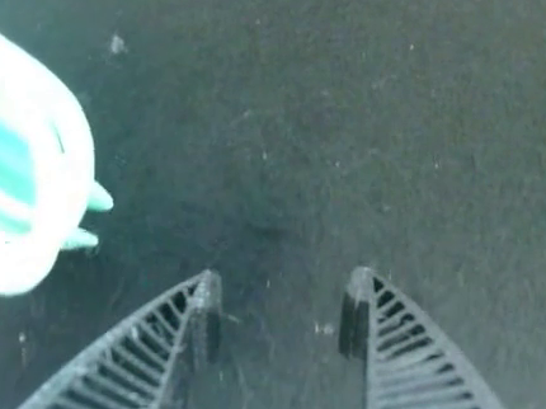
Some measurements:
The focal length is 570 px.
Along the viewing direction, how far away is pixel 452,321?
In camera coordinates, pixel 452,321 has a depth of 18.8 cm.
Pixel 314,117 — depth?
Relative to the camera, pixel 314,117 sits at a depth of 22.4 cm.
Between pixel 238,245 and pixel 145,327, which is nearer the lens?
Of pixel 145,327 and pixel 238,245, the one in front from the camera's view is pixel 145,327.
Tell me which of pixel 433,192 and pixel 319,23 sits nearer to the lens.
Weighing pixel 433,192 against pixel 319,23 for camera distance, the nearer is pixel 433,192.
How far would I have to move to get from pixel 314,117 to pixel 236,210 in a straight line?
The actual distance between pixel 314,117 and pixel 236,210 is close to 5.0 cm.
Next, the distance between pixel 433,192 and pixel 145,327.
The distance of pixel 433,192 from pixel 145,327 is about 13.0 cm.
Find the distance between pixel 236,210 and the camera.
In this image, the depth of pixel 236,210 is roughly 20.5 cm.
